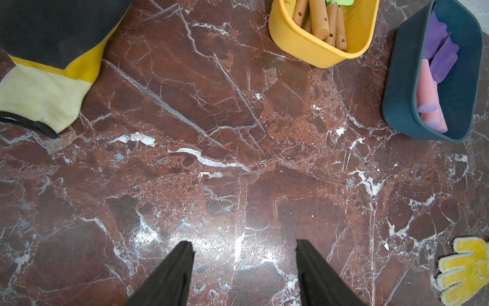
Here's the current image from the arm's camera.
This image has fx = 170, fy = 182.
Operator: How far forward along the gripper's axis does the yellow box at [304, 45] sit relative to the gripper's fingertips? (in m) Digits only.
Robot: 0.233
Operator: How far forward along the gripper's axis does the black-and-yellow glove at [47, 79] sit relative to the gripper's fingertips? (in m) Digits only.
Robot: 0.158
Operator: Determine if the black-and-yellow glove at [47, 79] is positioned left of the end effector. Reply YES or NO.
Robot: YES.
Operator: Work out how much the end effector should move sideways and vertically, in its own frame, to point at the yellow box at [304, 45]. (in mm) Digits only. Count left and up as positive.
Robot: [-91, 106]
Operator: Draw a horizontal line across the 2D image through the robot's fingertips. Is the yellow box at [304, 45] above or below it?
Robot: Above.
